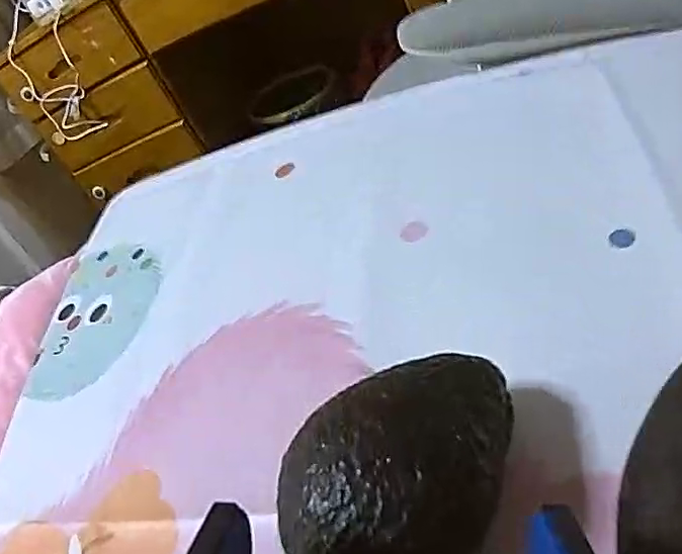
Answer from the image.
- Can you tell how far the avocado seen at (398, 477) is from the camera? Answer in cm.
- It's 14 centimeters away.
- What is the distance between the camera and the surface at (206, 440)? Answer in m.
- 0.24 meters from the camera.
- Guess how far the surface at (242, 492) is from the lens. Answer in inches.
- Maybe 8 inches.
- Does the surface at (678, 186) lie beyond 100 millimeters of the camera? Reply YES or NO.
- YES
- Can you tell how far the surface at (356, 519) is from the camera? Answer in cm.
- Looks like 13 centimeters.
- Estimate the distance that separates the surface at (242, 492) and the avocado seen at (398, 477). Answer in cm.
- It's about 10 centimeters.
